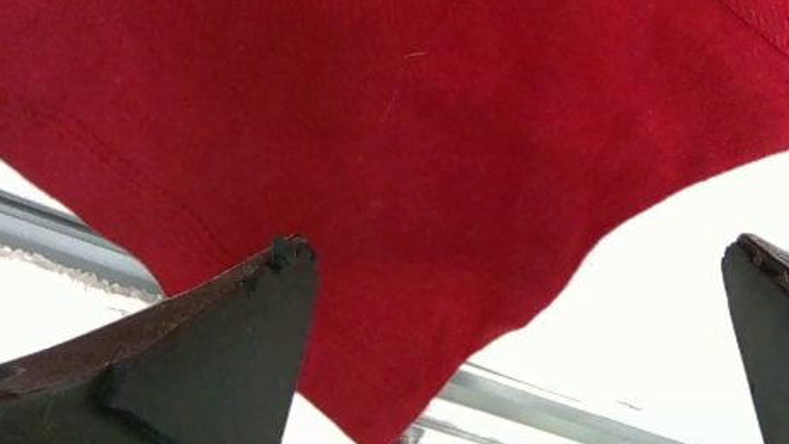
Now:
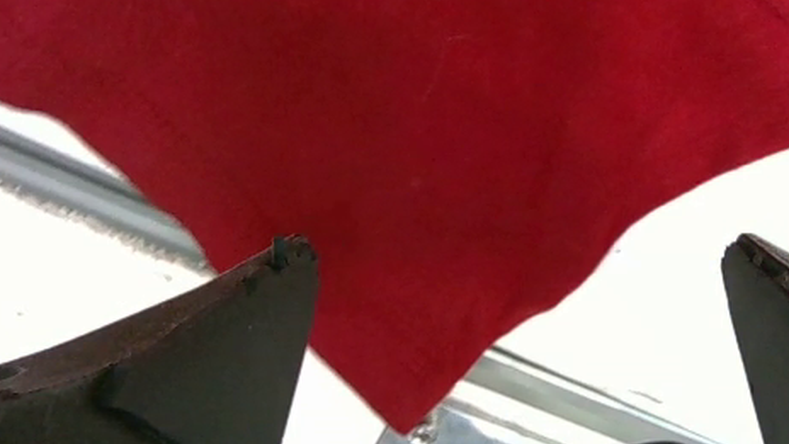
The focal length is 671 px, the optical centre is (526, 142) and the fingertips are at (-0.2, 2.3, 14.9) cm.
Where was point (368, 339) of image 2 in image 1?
[337, 362]
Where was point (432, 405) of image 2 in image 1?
[407, 425]
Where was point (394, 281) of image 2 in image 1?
[361, 303]
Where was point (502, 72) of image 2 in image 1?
[464, 88]
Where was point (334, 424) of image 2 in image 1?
out of view
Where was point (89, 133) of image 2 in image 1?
[27, 166]
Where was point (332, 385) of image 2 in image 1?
[304, 407]
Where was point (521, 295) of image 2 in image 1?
[493, 312]
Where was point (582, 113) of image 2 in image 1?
[548, 127]
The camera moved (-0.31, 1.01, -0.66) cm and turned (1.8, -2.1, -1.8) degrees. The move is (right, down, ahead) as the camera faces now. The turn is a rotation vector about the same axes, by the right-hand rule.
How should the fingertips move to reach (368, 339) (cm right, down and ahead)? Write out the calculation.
In image 1: (337, 362)
Lens distortion: small
With the camera's turn undone = (337, 362) rotated by (-1.8, 2.1, 1.8) degrees = (354, 378)
Disparity in y = 378 - 339 = 39 px
Pixels from centre = 378 - 142 = 236 px
Depth = (focal length * move down - pixels from centre * move ahead) / disparity = (671 * 1.01 - 236 * (-0.66)) / 39 = (677.71 - (-155.76)) / 39 = 833.47 / 39 = 21.4 cm
Right of the camera = (x - centre x) * depth / focal length = (368 - 526) * 21.4 / 671 = -5.0 cm
Down from the camera = (y - centre y) * depth / focal length = (339 - 142) * 21.4 / 671 = 6.3 cm
Offset = (right, down, depth) - fingertips = (-5.0, 6.3, 21.4) - (-0.2, 2.3, 14.9) = (-4.8, 4.0, 6.5) cm
Between the fingers? no
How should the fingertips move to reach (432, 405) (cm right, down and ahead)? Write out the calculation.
In image 1: (407, 425)
Lens distortion: small
With the camera's turn undone = (407, 425) rotated by (-1.8, 2.1, 1.8) degrees = (422, 445)
Disparity in y = 445 - 405 = 40 px
Pixels from centre = 445 - 142 = 303 px
Depth = (focal length * move down - pixels from centre * move ahead) / disparity = (671 * 1.01 - 303 * (-0.66)) / 40 = (677.71 - (-199.98)) / 40 = 877.69 / 40 = 21.9 cm
Right of the camera = (x - centre x) * depth / focal length = (432 - 526) * 21.9 / 671 = -3.1 cm
Down from the camera = (y - centre y) * depth / focal length = (405 - 142) * 21.9 / 671 = 8.6 cm
Offset = (right, down, depth) - fingertips = (-3.1, 8.6, 21.9) - (-0.2, 2.3, 14.9) = (-2.9, 6.3, 7.0) cm
Between the fingers? no
